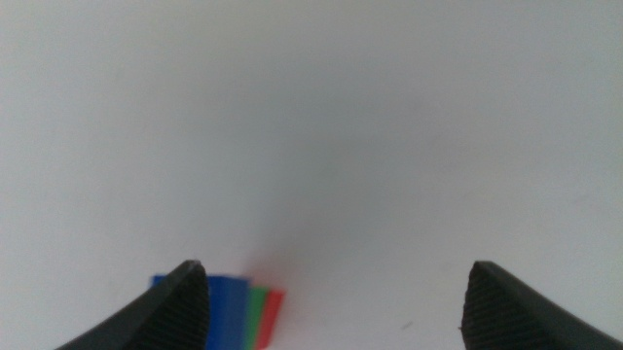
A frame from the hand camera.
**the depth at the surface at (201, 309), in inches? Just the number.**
4.5

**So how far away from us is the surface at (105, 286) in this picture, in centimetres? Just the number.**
44.3

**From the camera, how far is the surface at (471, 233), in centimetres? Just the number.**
41.0

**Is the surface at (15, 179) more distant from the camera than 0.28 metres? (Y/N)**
Y

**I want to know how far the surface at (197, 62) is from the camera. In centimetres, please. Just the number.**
50.8

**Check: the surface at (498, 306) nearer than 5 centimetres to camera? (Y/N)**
N

